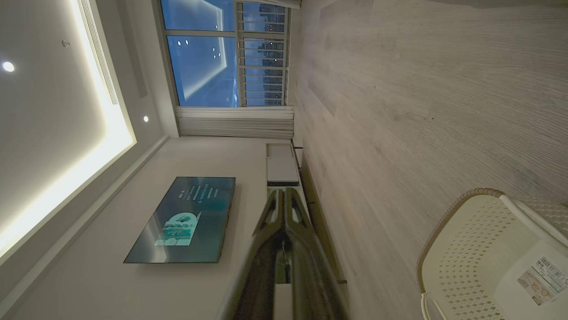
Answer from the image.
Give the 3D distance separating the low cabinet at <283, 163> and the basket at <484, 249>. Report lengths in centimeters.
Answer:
approx 203.9 centimeters
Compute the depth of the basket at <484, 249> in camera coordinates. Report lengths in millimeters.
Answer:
459 millimeters.
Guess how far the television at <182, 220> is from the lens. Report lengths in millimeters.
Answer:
It's 2038 millimeters away.
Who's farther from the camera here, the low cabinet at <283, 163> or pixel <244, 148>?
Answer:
Pixel <244, 148> is the more distant one.
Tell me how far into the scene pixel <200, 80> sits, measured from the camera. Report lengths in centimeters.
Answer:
388.2 centimeters from the camera.
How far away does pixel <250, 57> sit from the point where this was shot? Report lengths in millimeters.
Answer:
The depth is 3794 millimeters.
